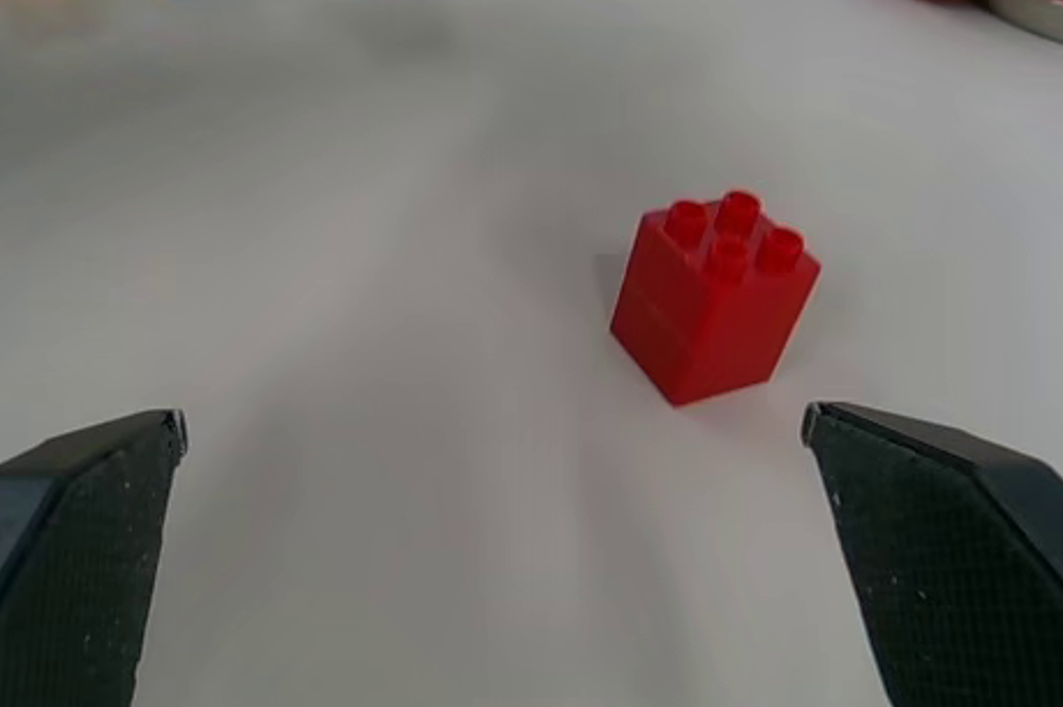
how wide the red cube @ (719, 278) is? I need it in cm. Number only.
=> 4.1
